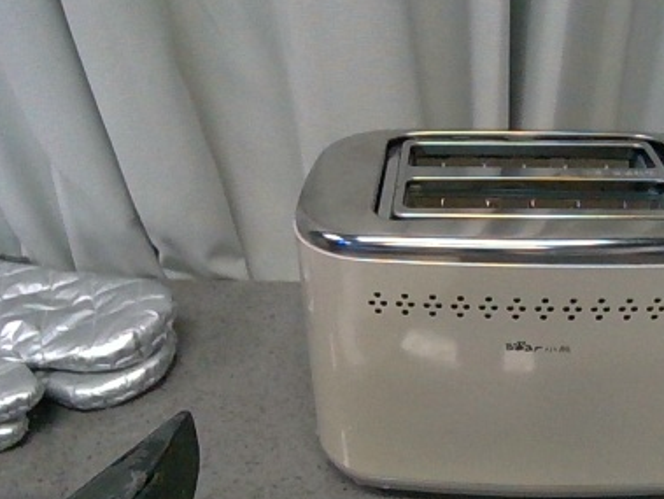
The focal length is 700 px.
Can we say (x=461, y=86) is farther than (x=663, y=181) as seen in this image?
Yes

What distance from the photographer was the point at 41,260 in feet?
2.212

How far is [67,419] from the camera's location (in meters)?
0.503

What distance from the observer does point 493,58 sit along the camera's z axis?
1.733ft

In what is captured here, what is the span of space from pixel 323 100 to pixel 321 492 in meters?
0.290

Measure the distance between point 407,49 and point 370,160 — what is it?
0.161m

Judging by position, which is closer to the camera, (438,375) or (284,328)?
(438,375)

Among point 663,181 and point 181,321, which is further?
point 181,321

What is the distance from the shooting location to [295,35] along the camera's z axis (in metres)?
0.522

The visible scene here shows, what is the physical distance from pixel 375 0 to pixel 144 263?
0.311 metres

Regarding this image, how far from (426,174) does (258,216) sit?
0.271 metres

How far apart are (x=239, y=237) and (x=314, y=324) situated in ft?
0.938

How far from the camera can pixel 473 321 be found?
1.093 ft

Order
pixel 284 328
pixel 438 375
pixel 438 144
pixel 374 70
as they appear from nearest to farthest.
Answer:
pixel 438 375, pixel 438 144, pixel 374 70, pixel 284 328

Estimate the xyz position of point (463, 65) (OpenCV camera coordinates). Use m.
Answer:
(0.104, -0.145, 0.548)

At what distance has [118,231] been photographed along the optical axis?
63.1 cm

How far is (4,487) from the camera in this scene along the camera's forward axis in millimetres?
453

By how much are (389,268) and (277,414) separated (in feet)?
0.662

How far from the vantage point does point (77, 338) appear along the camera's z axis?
51.7 centimetres

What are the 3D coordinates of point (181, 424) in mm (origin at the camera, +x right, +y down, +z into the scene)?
(-20, 24, 97)

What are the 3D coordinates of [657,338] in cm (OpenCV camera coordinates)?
(16.1, 4.4, 32.7)

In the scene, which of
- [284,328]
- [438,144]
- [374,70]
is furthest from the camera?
[284,328]

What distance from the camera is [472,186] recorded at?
0.382 metres
